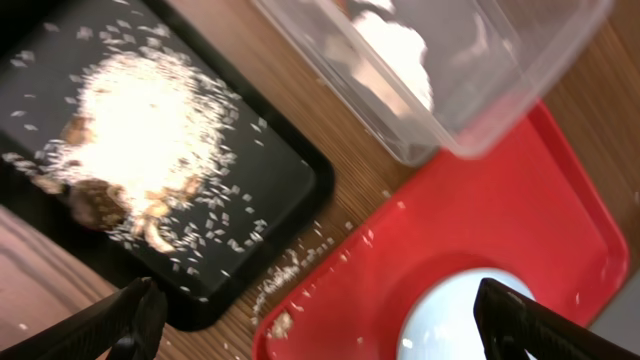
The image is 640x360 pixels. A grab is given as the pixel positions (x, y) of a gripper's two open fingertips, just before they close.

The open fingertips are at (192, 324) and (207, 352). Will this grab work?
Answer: No

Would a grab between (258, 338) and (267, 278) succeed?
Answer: No

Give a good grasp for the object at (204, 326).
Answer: [[228, 278], [241, 306]]

